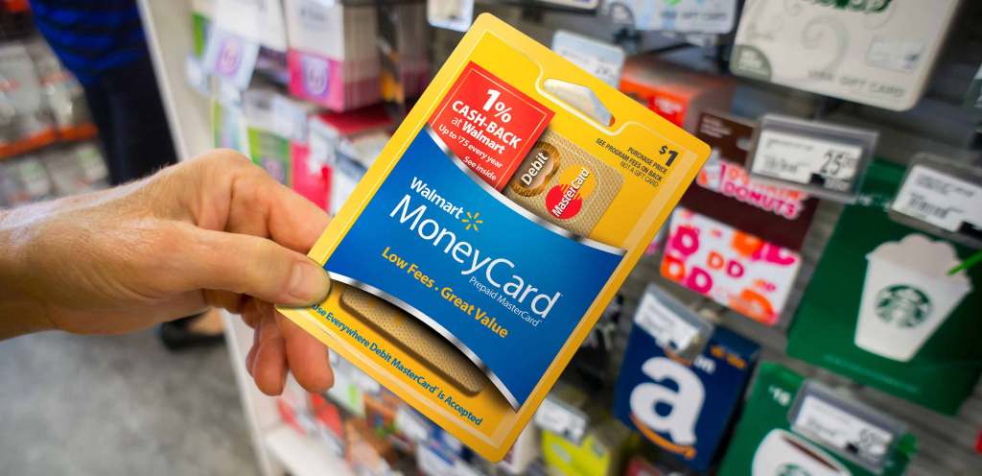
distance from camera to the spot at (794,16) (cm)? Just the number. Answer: 38
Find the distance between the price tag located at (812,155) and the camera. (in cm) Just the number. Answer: 41
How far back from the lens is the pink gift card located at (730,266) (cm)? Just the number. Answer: 50
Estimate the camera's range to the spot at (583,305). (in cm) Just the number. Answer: 39
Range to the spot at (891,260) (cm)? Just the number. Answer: 44
